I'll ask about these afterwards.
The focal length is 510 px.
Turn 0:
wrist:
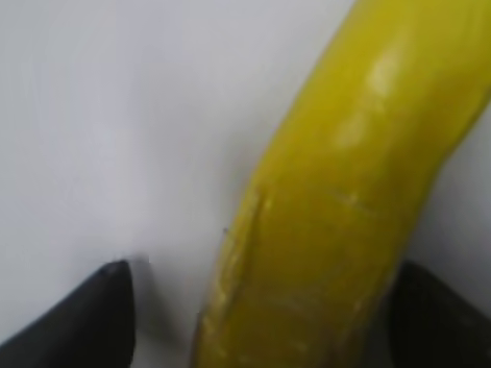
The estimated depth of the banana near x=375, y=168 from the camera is 8cm.
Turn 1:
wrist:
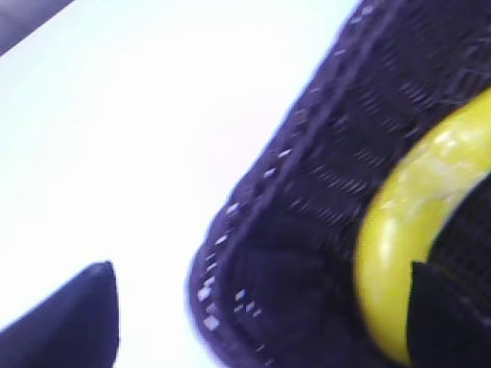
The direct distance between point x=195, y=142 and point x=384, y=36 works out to 16cm.
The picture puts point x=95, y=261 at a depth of 36cm.
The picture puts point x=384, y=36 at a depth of 22cm.
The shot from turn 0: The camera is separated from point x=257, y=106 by 13cm.
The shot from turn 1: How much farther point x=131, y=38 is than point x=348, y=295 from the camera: 11cm.
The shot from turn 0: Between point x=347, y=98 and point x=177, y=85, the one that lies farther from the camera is point x=177, y=85.
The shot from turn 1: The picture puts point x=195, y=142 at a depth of 35cm.
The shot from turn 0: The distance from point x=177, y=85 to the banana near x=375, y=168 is 7cm.
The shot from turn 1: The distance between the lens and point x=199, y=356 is 33cm.
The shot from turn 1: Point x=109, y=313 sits 11cm from the camera.
